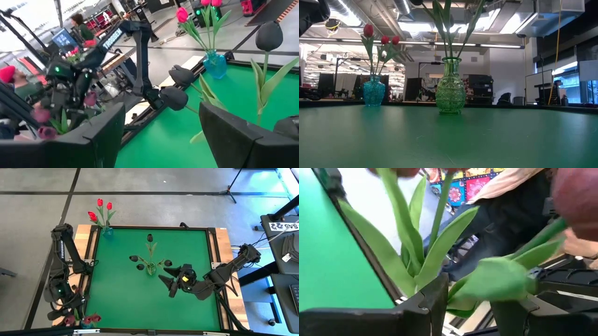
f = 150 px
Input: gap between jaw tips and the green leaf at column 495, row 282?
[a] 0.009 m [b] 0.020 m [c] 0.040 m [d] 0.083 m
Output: c
